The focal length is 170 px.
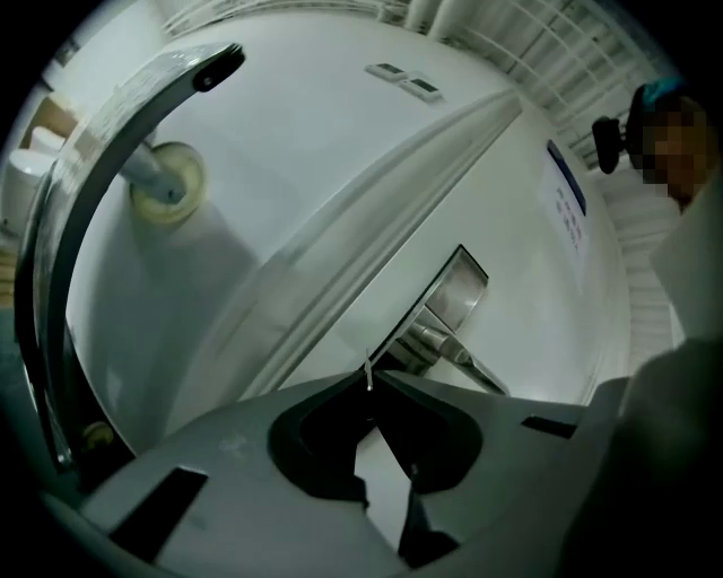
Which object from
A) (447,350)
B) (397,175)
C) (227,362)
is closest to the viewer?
(447,350)

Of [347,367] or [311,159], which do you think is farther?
[311,159]

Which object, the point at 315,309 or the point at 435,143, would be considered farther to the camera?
the point at 435,143

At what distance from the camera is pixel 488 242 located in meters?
0.22

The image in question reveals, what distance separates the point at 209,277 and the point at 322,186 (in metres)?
0.21

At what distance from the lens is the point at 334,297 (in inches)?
7.88

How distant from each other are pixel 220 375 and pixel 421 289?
0.29m

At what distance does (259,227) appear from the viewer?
0.21m

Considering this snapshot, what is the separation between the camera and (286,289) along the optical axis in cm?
19.6

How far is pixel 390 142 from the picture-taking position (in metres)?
0.23

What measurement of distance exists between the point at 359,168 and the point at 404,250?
0.14 meters

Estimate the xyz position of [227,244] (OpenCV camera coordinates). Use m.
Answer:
(-0.192, -0.062, 0.200)

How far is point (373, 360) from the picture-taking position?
18.6 cm

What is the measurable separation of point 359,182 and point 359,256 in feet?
0.35

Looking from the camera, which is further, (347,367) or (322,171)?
(322,171)

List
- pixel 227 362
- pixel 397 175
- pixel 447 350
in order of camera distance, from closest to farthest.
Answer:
pixel 447 350 → pixel 227 362 → pixel 397 175

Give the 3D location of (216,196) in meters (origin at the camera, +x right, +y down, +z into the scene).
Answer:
(-0.234, -0.145, 0.202)

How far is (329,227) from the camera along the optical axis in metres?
0.20

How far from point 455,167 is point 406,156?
0.09 m

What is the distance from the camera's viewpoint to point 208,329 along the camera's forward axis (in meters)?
0.19

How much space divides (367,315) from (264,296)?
12.7cm

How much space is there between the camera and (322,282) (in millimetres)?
201

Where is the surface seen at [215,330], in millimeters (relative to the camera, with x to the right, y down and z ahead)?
(-202, 58, 186)
